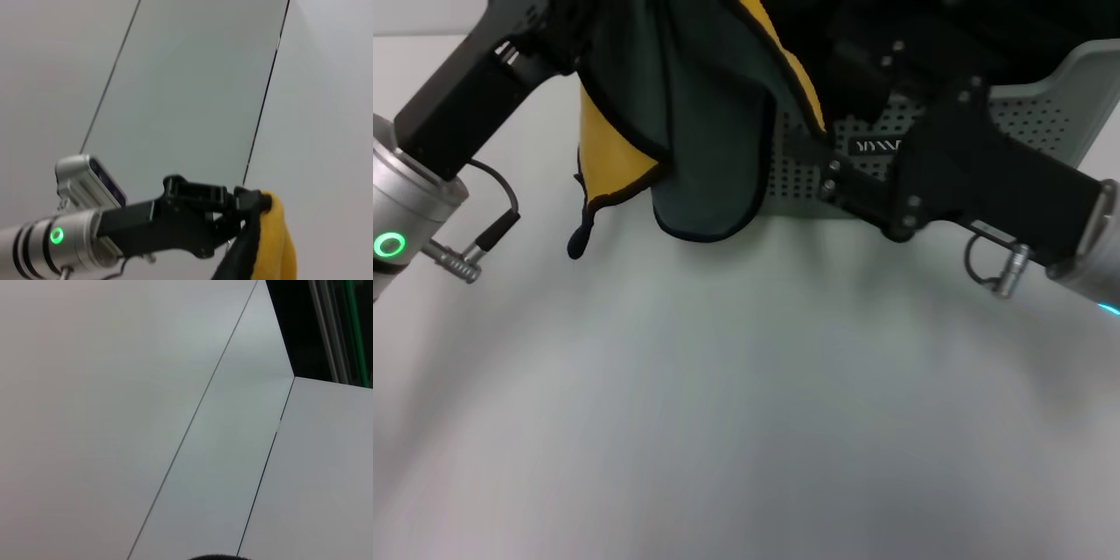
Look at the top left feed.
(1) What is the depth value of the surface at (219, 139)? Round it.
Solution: 0.90 m
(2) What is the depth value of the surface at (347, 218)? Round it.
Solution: 0.64 m
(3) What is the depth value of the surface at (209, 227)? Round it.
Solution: 0.37 m
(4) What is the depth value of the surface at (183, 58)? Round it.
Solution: 0.91 m
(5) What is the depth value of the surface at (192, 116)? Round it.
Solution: 0.89 m
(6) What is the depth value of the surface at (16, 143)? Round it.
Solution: 0.76 m
